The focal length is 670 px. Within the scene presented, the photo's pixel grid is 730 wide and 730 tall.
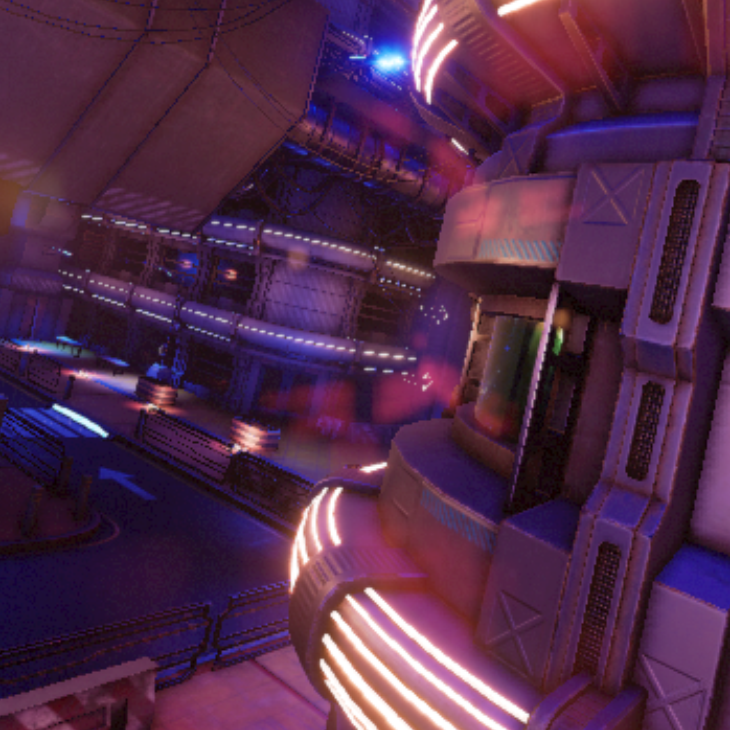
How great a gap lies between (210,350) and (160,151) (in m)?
21.0

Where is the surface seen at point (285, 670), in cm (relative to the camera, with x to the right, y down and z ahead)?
(-129, 526, 1265)

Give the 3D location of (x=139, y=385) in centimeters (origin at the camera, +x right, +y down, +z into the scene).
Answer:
(-1032, 76, 3318)

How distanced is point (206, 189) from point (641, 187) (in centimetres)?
1565

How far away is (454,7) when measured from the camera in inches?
177

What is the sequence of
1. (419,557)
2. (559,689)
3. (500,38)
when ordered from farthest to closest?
(419,557) > (500,38) > (559,689)

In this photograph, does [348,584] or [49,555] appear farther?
[49,555]

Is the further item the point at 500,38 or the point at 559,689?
the point at 500,38

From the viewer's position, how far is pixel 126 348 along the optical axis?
1610 inches

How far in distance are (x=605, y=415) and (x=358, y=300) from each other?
30.1 metres

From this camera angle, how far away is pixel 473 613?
4422mm

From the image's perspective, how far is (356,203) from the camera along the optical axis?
32.9 m

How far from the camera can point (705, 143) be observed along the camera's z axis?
333cm

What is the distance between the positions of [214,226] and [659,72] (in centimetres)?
3300

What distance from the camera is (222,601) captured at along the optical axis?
49.8 ft

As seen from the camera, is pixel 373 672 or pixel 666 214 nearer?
pixel 666 214

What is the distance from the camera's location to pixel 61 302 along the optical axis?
4354 centimetres

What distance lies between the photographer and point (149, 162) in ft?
53.5

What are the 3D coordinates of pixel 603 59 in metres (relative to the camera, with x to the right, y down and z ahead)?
(1.59, -2.03, 4.10)

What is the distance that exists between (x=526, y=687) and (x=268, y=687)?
366 inches

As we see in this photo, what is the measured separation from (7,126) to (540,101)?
1308cm

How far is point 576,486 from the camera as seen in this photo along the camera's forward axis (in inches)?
171

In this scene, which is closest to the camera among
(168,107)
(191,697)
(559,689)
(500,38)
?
(559,689)
